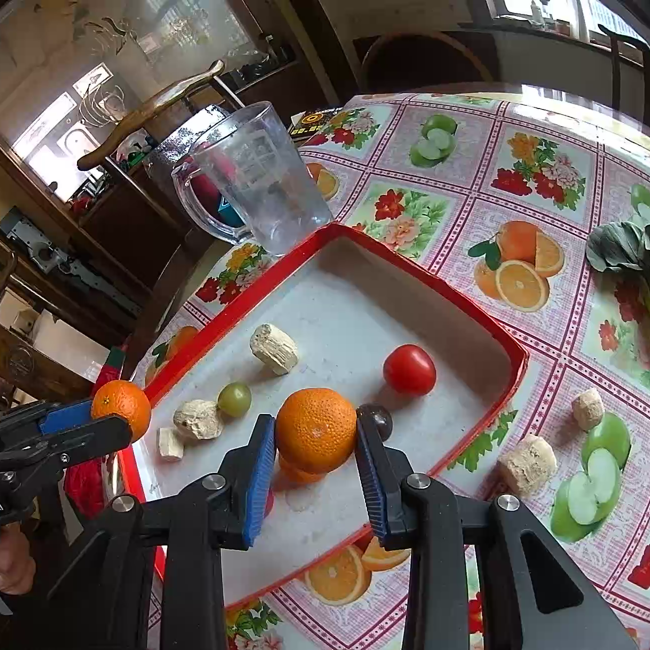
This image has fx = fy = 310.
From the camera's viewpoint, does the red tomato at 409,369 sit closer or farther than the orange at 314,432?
Farther.

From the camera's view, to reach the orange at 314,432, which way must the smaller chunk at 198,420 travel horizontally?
Right.

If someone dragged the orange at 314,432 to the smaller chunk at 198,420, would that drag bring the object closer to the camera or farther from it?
Farther.

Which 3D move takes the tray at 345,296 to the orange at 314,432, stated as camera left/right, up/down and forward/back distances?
Left: 2.6 centimetres, then down: 7.2 centimetres, then back: 14.4 centimetres.

